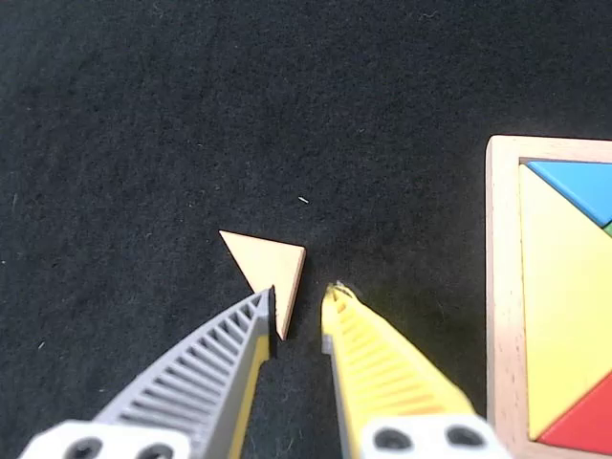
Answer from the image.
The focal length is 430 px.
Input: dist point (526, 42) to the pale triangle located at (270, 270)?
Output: 14.7 cm
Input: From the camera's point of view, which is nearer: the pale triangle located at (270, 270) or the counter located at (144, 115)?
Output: the pale triangle
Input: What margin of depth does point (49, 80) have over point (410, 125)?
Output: 4.1 cm
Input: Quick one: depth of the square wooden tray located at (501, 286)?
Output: 15.1 cm
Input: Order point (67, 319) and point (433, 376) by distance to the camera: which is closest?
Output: point (433, 376)
